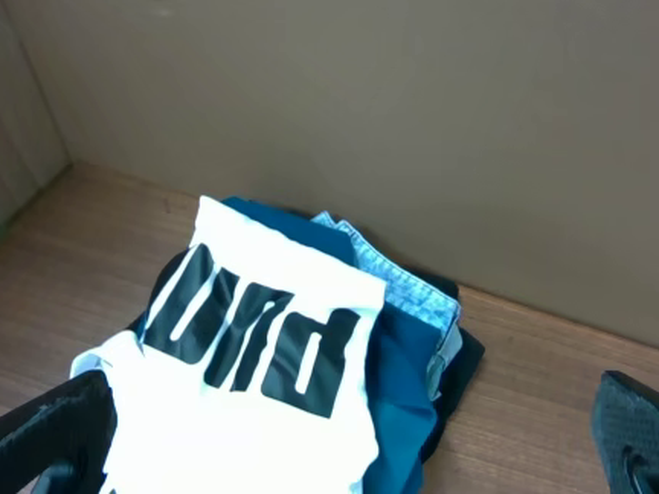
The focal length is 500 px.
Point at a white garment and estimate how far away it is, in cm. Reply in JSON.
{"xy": [206, 439], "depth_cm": 31.4}
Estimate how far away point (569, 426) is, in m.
0.463
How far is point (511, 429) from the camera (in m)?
0.456
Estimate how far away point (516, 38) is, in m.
0.334
